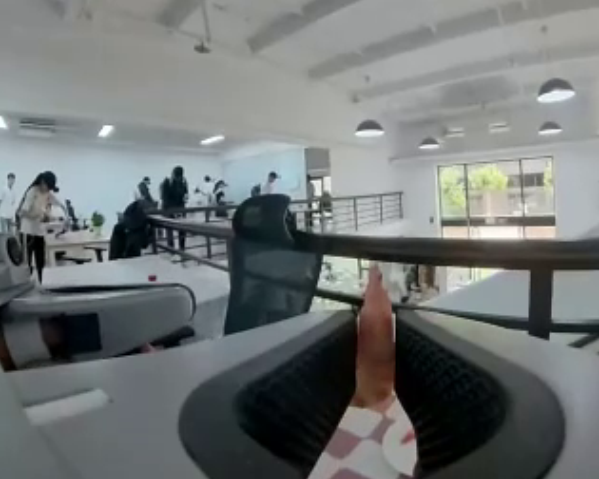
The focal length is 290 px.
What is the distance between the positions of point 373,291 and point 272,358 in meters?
0.05

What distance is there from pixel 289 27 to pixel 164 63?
6.144ft

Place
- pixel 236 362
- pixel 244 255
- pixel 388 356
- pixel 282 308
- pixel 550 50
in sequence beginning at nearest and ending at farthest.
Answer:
pixel 236 362, pixel 388 356, pixel 282 308, pixel 244 255, pixel 550 50

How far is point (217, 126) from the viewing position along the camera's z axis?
13.844 ft

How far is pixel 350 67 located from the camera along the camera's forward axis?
4440 mm

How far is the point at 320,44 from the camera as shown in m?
4.04

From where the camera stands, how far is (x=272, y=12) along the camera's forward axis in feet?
10.77

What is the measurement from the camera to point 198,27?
3368mm

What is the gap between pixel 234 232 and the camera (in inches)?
45.43

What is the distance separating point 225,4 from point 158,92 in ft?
4.89

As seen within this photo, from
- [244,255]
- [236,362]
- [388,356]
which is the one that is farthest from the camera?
[244,255]

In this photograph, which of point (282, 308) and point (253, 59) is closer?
point (282, 308)

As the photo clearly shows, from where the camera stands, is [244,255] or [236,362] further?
[244,255]

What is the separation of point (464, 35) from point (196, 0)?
3691 mm

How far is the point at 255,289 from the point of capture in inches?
42.36

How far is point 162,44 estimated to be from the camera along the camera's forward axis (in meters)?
3.44

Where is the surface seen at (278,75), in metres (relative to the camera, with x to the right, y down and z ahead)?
(-0.492, -2.849, 4.620)

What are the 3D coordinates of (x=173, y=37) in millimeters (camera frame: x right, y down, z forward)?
(-1913, -2642, 3378)

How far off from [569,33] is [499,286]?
4227 millimetres

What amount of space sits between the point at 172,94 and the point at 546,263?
4518 mm

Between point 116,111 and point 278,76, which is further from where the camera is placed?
point 278,76

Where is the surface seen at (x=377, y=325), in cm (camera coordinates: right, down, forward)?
(2.8, 3.4, 10.8)

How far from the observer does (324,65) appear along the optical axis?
4776 mm
